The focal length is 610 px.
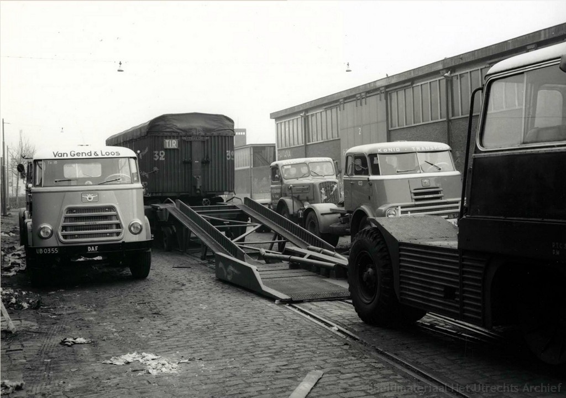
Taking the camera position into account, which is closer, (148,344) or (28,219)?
(148,344)

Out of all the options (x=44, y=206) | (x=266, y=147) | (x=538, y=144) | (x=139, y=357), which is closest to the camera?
(x=538, y=144)

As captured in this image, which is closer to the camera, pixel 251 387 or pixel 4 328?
pixel 251 387

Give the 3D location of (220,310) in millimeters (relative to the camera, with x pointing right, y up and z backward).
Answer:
(-858, -1533, -8477)

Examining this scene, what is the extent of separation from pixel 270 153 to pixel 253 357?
62.0 meters

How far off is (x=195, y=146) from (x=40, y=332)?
35.1 ft

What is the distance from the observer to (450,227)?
682cm

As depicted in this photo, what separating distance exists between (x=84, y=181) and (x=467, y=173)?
24.9 ft

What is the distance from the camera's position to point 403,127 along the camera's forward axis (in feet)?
126

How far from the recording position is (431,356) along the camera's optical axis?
5906 mm

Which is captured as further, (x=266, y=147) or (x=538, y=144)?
(x=266, y=147)

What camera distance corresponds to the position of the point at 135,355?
20.4ft

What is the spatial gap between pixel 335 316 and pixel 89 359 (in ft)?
10.1

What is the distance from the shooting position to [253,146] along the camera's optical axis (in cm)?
6731

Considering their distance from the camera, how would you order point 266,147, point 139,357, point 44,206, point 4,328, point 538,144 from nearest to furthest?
1. point 538,144
2. point 139,357
3. point 4,328
4. point 44,206
5. point 266,147

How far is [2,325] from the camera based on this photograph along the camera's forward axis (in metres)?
7.36

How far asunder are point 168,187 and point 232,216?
2626 millimetres

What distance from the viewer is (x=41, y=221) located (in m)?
10.7

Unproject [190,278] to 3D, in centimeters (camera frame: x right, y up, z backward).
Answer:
(-175, -150, -1159)

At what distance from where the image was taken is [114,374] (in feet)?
18.3

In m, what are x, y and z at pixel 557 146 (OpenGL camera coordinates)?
(2.09, 0.40, -4.68)

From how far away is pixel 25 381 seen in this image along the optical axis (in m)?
5.42

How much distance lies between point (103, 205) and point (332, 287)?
14.5ft
